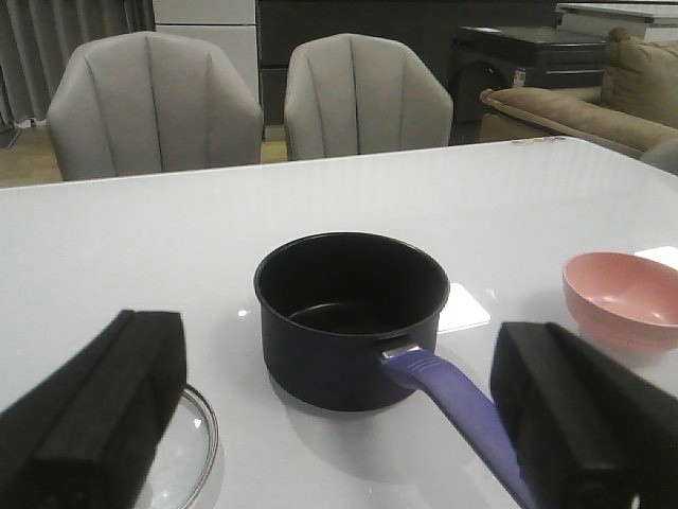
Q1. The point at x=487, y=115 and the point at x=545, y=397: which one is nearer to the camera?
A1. The point at x=545, y=397.

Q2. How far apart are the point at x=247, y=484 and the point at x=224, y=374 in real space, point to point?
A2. Roughly 113 mm.

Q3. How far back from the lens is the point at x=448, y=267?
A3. Roughly 642 mm.

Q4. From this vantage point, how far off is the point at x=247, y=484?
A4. Roughly 371 mm.

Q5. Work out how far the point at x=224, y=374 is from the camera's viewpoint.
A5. Roughly 465 mm.

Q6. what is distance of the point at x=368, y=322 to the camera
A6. Roughly 534 mm.

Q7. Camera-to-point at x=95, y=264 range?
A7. Roughly 629 mm.

